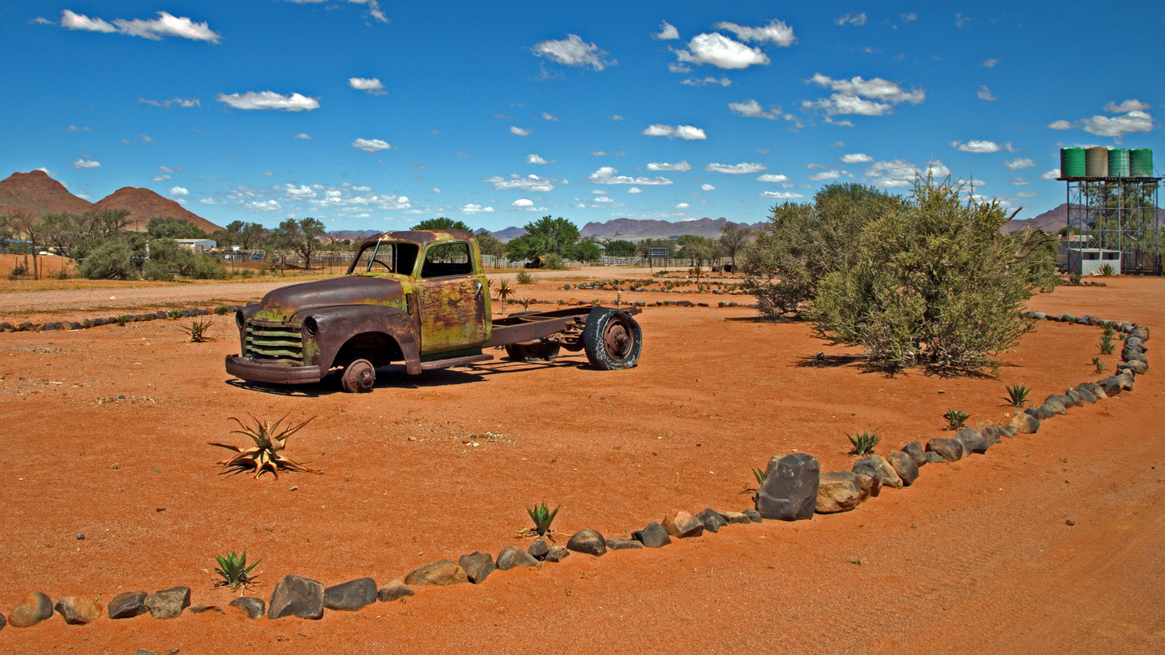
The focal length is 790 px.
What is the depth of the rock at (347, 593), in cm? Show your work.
Edges: (323, 603), (377, 589)
Actual size ≈ 31.1 cm
Apparent size = sqrt((377 - 323)^2 + (603 - 589)^2) = 56 px
Depth = focal length * actual size / apparent size = 790 * 31.1 / 56 = 438.7 cm
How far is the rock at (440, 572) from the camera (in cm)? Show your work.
Edges: (404, 579), (467, 575)
Actual size ≈ 37.5 cm
Apparent size = sqrt((467 - 404)^2 + (579 - 575)^2) = 63 px
Depth = focal length * actual size / apparent size = 790 * 37.5 / 63 = 470.2 cm
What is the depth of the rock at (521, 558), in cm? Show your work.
Edges: (495, 565), (540, 560)
Actual size ≈ 27.9 cm
Apparent size = sqrt((540 - 495)^2 + (565 - 560)^2) = 45 px
Depth = focal length * actual size / apparent size = 790 * 27.9 / 45 = 489.8 cm
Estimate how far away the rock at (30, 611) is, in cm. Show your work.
Edges: (10, 613), (53, 613)
Actual size ≈ 22.3 cm
Apparent size = 53 - 10 = 43 px
Depth = focal length * actual size / apparent size = 790 * 22.3 / 43 = 409.7 cm
